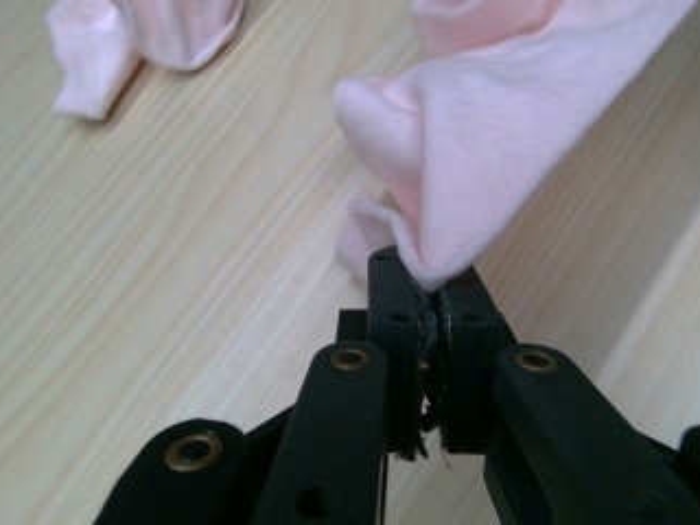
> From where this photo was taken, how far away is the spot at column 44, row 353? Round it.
roughly 18 centimetres
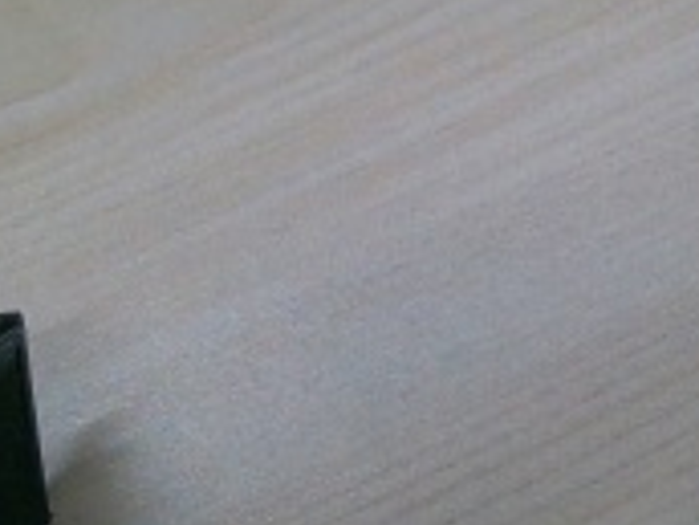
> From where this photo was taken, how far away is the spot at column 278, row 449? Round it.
roughly 10 centimetres
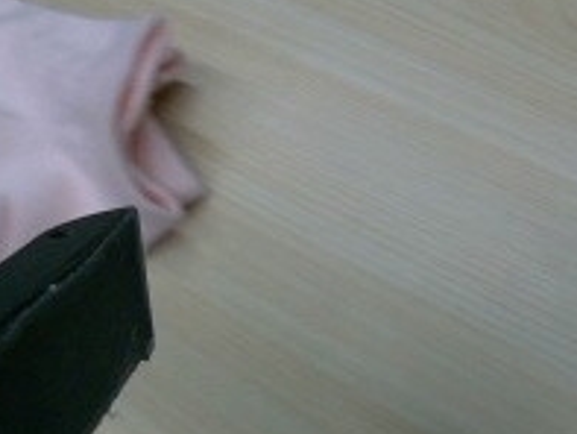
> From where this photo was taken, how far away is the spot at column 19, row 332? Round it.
roughly 7 centimetres
